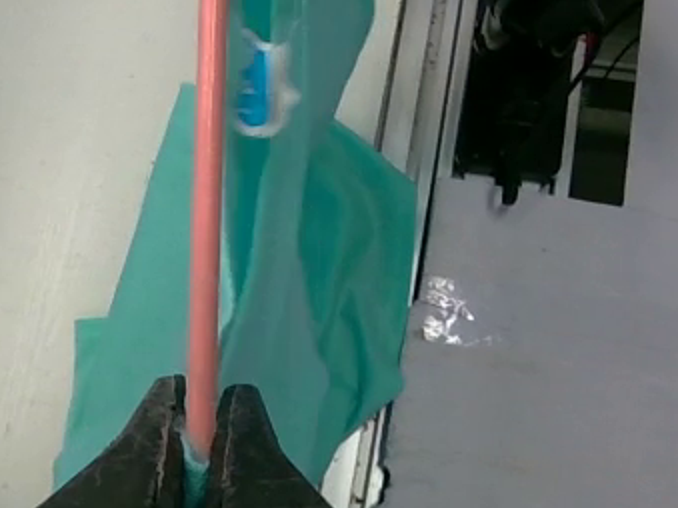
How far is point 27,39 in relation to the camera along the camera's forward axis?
1.963 ft

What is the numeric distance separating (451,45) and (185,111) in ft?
0.656

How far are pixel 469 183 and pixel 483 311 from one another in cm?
9.1

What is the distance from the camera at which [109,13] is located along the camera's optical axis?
1.983ft

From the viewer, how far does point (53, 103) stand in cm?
58.2

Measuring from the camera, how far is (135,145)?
22.53 inches

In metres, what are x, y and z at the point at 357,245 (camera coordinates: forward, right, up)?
(0.540, 0.011, 0.006)

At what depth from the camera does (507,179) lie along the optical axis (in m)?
0.559

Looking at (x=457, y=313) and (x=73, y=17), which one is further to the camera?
(x=73, y=17)

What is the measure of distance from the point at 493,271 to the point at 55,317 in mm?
304

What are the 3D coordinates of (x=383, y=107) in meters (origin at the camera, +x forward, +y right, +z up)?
(0.582, 0.030, 0.105)

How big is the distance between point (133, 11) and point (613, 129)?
36.3 cm

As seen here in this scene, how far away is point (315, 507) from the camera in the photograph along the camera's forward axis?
0.086m

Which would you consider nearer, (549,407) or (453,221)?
(549,407)

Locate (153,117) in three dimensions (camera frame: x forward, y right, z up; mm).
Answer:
(579, -138, 102)

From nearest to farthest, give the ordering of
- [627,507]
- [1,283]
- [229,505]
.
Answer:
[229,505] → [627,507] → [1,283]

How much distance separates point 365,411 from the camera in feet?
1.680

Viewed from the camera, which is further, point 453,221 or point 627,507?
point 453,221

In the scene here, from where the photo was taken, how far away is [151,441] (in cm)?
10.7

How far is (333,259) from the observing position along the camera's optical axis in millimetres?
535

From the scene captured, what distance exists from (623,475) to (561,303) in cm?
11.6

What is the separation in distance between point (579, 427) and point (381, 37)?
0.307 m

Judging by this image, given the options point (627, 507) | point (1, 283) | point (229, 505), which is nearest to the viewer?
point (229, 505)
